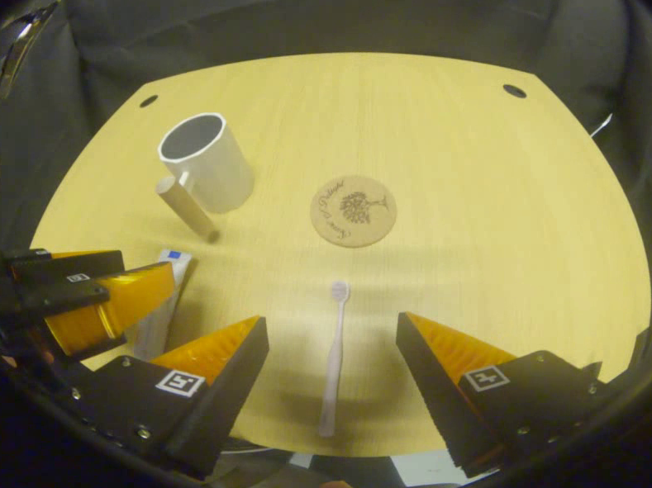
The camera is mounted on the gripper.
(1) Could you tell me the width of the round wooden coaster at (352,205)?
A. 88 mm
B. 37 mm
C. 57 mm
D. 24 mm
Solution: A
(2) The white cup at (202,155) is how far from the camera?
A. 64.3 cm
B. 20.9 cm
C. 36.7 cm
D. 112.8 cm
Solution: B
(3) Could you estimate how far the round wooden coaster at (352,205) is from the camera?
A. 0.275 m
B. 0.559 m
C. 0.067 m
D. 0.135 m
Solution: A
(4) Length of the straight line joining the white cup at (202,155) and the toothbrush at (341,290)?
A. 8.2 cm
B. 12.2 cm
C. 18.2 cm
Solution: C
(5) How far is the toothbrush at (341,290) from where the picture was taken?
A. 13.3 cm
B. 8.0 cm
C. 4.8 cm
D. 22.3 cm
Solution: D
